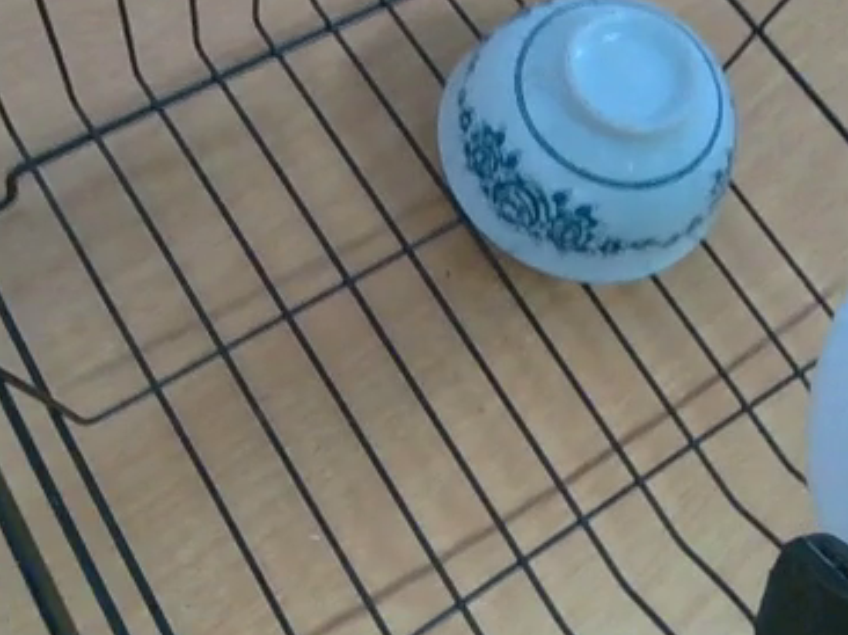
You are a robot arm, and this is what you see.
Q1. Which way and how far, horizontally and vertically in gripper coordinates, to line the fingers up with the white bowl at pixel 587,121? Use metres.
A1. right by 0.070, then down by 0.021

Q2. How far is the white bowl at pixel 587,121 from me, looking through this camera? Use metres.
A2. 0.310

